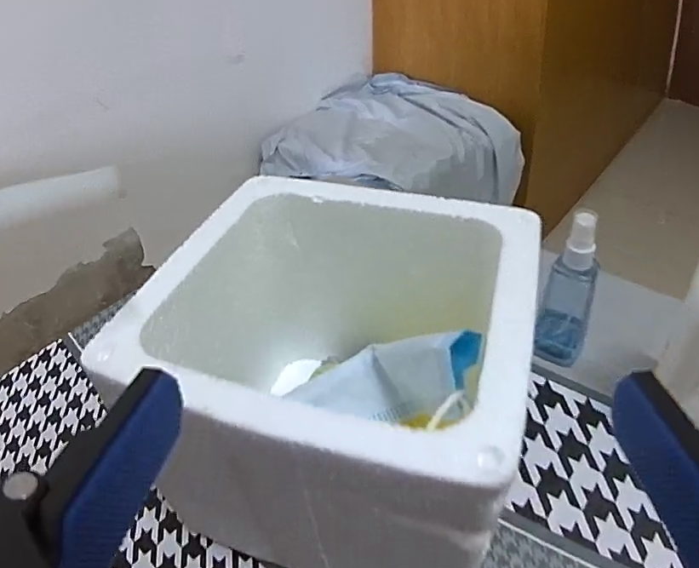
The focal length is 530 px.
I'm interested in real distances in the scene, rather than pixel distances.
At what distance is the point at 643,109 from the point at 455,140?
6.492ft

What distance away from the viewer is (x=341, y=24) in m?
1.437

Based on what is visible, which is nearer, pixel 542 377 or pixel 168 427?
pixel 168 427

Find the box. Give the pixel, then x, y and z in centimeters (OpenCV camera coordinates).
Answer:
(328, 462), at (-0.8, 6.2, 17.3)

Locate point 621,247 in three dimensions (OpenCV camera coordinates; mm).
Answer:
(1001, -117, 1745)

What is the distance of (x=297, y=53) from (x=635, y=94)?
1888 millimetres

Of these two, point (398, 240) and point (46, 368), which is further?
point (46, 368)

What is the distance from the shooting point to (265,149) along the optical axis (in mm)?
1381

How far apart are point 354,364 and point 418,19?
1411 mm

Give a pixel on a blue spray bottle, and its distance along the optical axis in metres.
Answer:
[568,292], 0.360 metres

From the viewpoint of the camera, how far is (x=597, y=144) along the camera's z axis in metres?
1.958

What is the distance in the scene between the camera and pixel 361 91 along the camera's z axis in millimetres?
1537

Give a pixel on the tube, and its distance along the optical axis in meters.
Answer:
(21, 207), 0.157 meters

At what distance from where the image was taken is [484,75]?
1.368 metres

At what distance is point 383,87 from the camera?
153.3cm

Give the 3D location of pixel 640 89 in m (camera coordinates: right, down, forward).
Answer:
(1.559, -1.016, 2.344)

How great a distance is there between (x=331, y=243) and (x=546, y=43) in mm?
1202

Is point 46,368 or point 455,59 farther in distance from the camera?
point 455,59

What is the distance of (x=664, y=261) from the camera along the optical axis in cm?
166.4

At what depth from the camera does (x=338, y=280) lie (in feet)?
1.075

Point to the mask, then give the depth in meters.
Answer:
(387, 373), 0.284 meters
